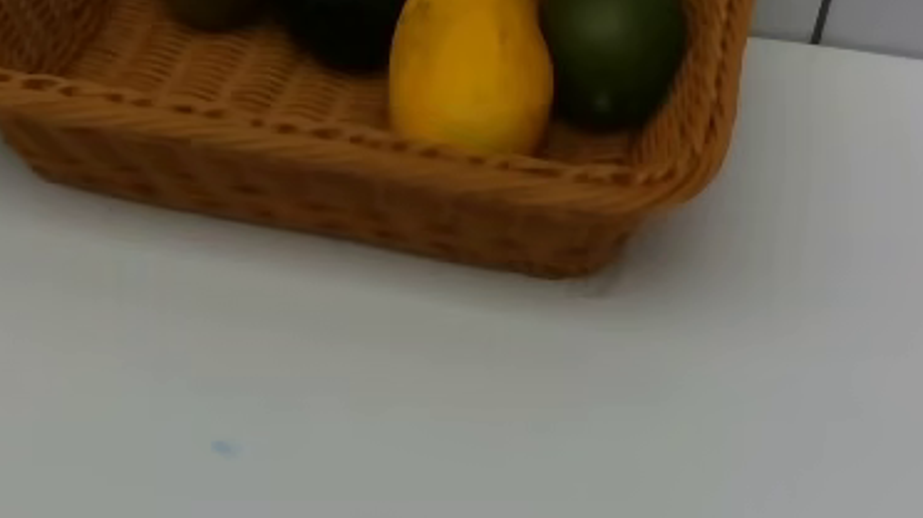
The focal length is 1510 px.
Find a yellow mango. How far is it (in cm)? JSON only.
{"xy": [467, 60], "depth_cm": 55.7}
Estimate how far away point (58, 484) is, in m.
0.501
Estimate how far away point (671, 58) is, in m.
0.587
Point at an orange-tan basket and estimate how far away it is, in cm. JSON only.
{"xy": [120, 102], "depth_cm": 54.0}
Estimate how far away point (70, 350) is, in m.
0.544
